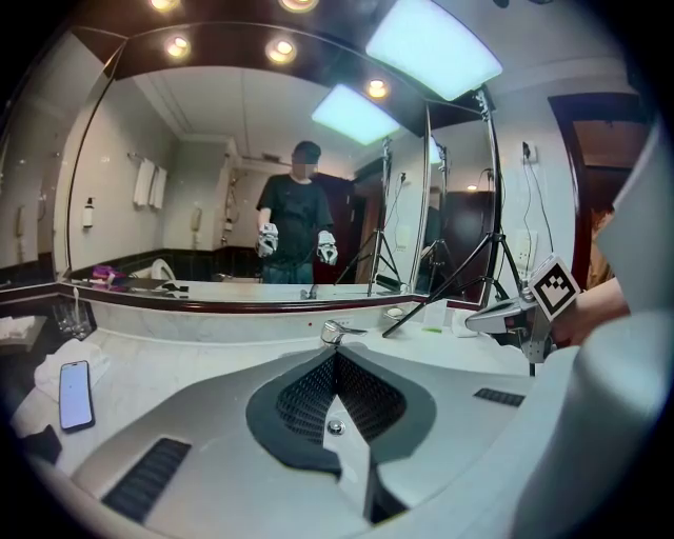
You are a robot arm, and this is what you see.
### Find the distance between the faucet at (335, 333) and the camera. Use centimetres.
37.8 cm

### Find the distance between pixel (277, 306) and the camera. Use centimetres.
42.1 cm

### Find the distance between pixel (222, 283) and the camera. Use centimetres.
83.9 cm

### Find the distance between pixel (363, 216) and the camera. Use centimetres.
225.6 cm

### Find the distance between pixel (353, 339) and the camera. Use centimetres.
50.9 cm

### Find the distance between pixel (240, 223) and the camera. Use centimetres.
191.0 cm

